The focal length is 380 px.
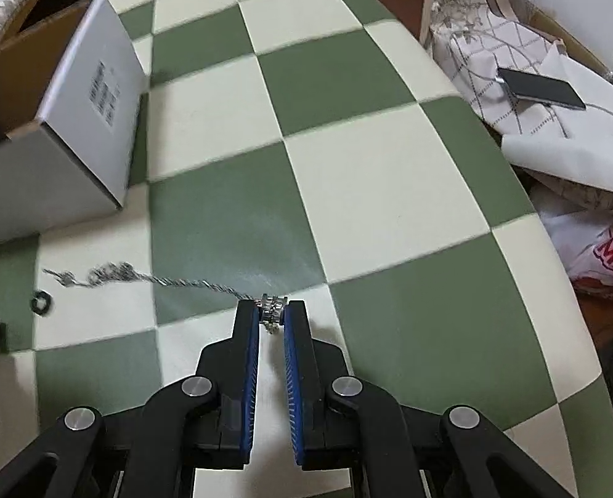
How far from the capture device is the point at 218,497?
0.12 metres

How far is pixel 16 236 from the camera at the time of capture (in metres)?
0.18

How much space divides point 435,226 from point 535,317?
0.06 m

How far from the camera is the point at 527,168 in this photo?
456 mm

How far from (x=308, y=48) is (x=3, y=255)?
0.24 meters

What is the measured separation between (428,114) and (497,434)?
0.16 m

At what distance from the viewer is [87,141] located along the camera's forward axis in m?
0.15

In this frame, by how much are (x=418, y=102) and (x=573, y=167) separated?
35.4 cm

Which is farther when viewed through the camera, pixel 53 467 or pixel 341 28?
pixel 341 28

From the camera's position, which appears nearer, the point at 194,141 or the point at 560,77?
the point at 194,141

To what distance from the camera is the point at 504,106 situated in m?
0.51

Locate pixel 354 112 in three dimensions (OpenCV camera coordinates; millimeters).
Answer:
(26, -71, 189)

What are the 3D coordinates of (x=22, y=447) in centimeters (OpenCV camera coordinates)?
(-13.8, 10.6, 13.2)

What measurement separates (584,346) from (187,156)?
0.21 m

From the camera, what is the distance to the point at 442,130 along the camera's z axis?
0.584 feet

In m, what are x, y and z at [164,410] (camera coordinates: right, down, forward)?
(-0.027, 0.032, 0.066)

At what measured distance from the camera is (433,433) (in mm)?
68

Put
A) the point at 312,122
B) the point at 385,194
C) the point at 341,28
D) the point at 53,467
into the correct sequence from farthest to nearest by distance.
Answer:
the point at 341,28 > the point at 312,122 > the point at 385,194 > the point at 53,467

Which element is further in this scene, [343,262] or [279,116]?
[279,116]

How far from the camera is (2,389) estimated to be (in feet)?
0.48

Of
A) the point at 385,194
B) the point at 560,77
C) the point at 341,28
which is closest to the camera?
the point at 385,194

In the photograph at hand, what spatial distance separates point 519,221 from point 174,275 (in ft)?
0.52

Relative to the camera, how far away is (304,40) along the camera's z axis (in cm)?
22.1
